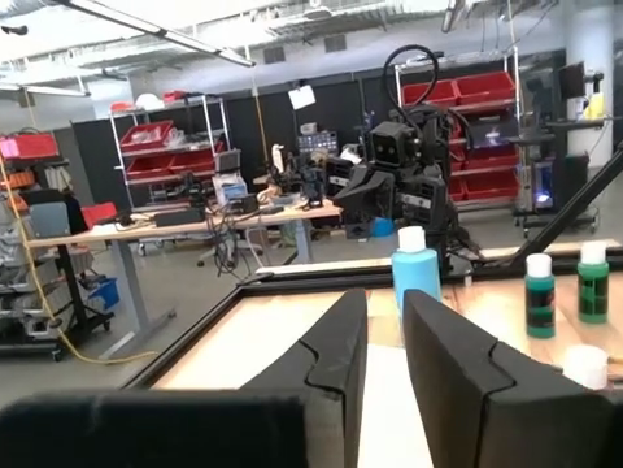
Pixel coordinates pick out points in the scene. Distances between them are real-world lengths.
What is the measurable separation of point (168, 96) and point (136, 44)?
71.2 cm

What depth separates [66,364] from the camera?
2.659m

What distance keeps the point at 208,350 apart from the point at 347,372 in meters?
0.590

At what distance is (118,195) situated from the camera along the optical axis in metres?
5.173

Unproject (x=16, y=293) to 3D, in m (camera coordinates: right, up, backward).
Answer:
(-1.827, -0.368, -2.753)

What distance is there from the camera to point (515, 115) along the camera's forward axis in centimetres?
388.2

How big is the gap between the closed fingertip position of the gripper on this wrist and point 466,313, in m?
0.528

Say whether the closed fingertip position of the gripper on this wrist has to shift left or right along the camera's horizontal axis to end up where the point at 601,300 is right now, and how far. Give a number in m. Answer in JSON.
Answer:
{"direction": "right", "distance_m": 0.341}

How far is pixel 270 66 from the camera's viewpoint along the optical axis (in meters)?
5.009

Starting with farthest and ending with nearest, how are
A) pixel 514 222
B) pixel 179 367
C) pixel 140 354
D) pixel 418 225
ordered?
pixel 514 222, pixel 140 354, pixel 179 367, pixel 418 225

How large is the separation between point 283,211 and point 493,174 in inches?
114.79

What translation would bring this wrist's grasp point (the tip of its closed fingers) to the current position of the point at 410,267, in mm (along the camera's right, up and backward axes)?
(85, -15, -325)

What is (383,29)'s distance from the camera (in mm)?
4804

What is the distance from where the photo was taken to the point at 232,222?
2193 mm

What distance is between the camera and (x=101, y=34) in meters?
4.618

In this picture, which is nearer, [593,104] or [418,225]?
[418,225]

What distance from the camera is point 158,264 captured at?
4.786m

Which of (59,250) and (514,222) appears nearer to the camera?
(59,250)

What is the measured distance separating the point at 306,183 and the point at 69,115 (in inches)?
168.94

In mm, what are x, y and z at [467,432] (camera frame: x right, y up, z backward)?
(24, -30, -61)

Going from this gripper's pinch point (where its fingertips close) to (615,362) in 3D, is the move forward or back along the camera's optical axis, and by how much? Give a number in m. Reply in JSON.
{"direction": "forward", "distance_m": 0.307}

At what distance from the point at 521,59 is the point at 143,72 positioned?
14.118 ft

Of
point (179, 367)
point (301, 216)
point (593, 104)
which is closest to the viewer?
point (179, 367)

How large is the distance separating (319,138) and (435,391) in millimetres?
4689

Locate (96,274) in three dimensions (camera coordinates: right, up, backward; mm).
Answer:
(-1605, -308, -3288)

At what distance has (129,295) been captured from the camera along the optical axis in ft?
9.322
